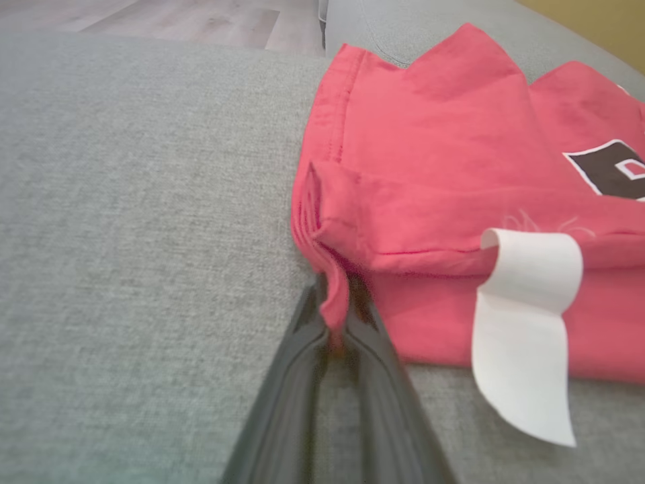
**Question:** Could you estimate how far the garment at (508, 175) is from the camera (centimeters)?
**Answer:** 13.7

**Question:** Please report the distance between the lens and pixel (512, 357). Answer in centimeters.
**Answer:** 8.2

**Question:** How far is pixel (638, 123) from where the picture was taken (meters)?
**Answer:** 0.188

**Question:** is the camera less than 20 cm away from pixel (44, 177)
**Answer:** yes

